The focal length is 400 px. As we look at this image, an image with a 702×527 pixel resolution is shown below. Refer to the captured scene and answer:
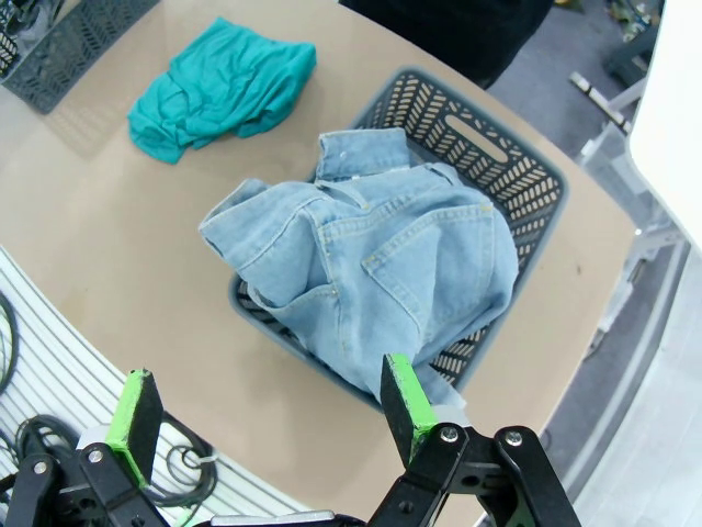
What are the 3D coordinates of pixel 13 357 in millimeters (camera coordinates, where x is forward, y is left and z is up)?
(527, 616, -155)

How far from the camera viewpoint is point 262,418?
0.436 m

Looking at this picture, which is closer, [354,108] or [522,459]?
[522,459]

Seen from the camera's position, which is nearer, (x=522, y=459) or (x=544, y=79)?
(x=522, y=459)

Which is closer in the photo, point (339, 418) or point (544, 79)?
point (339, 418)

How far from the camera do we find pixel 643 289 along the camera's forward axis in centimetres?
145.4

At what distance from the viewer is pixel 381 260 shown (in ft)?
1.012

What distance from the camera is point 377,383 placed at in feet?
0.903

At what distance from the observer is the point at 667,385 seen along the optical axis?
1187mm

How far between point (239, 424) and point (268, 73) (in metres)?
0.428

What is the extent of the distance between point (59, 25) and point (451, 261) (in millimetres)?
572

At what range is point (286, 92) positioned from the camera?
0.441m

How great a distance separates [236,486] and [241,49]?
2.099 feet

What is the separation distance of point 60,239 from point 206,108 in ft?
0.869

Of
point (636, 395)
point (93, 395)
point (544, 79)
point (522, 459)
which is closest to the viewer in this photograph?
point (522, 459)

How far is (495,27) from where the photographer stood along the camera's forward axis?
0.513 meters

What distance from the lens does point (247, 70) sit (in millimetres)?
455

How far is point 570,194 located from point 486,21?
11.54 inches

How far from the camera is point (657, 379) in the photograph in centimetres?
126.1

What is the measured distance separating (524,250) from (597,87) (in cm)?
182.4

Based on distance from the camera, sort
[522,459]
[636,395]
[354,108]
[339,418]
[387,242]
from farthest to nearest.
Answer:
[636,395]
[354,108]
[339,418]
[387,242]
[522,459]

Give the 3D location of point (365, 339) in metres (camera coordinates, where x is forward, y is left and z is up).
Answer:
(0.280, -0.010, -0.048)

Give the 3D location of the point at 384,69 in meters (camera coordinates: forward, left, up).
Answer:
(0.502, -0.046, 0.279)
